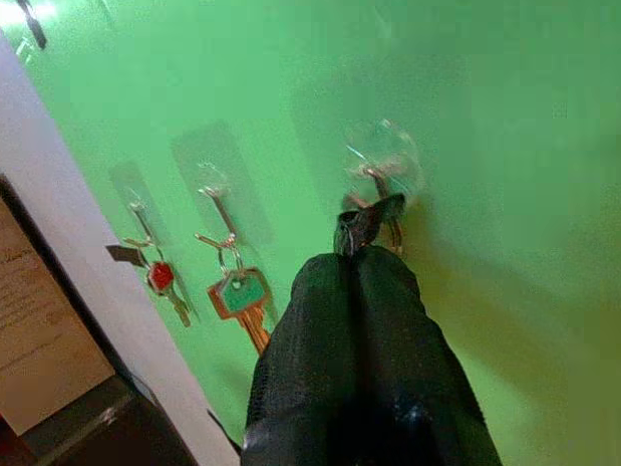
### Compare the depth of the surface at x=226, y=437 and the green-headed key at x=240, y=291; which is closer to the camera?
green-headed key at x=240, y=291

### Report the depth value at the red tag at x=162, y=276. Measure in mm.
248

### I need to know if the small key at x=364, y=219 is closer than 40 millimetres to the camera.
no

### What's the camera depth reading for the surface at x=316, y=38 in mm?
98

